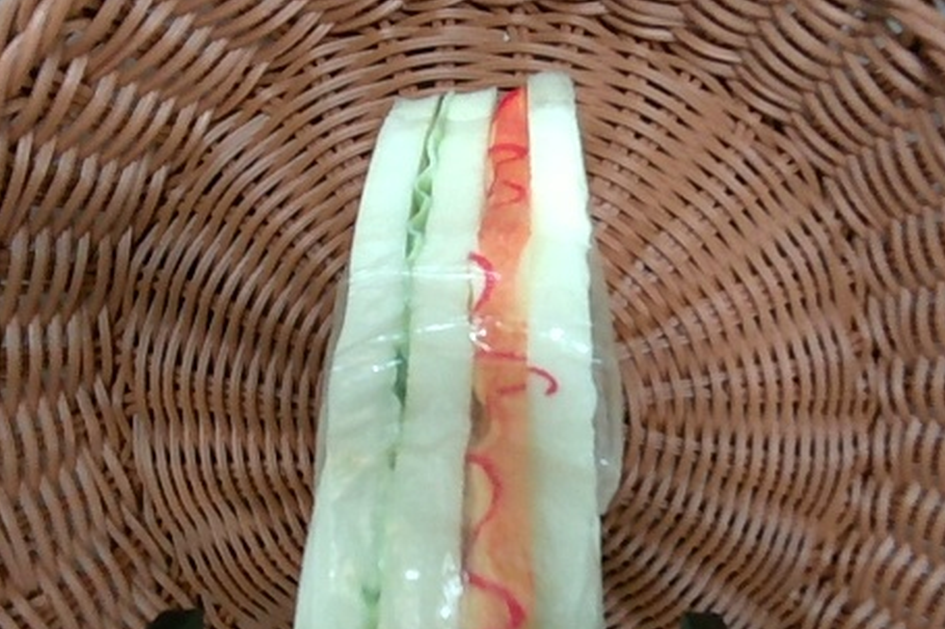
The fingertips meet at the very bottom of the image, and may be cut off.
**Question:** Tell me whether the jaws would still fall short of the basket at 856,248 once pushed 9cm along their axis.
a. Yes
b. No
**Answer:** b. No

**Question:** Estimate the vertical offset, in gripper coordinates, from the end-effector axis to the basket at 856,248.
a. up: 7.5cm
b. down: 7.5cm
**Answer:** a. up: 7.5cm

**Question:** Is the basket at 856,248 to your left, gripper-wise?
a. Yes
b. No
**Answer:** b. No

